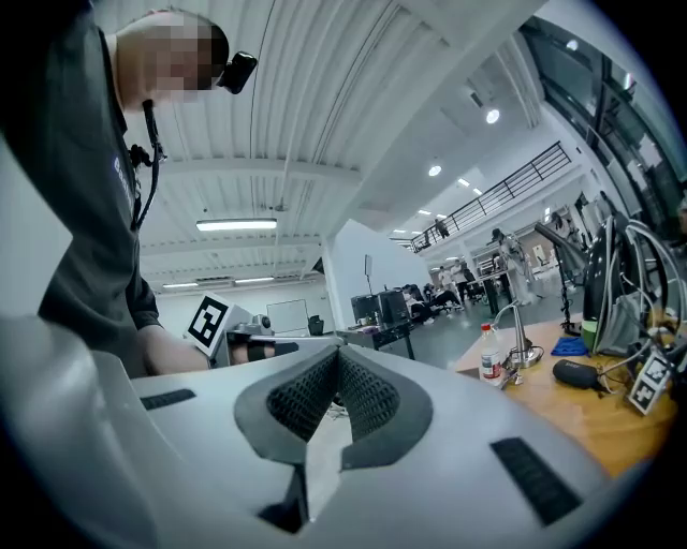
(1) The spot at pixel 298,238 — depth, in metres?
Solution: 3.74m.
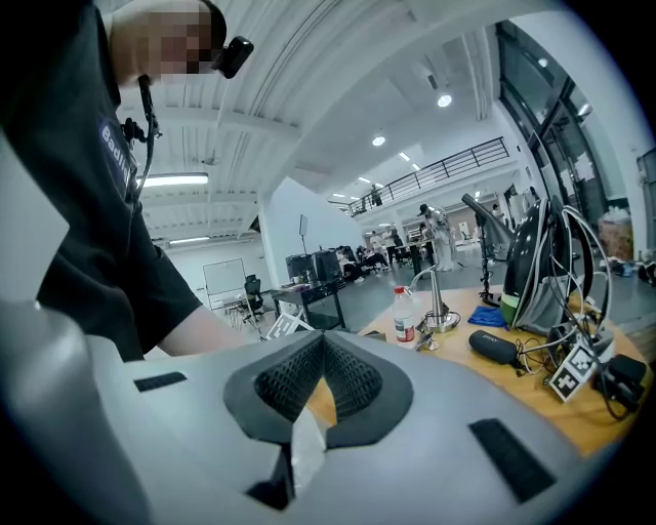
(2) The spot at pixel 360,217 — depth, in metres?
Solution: 5.11m.
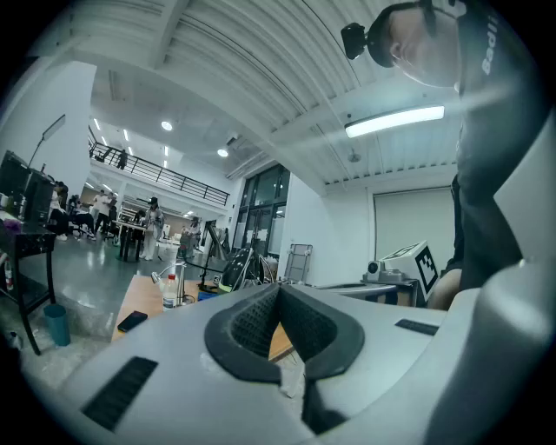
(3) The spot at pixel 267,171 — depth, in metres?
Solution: 5.85m.
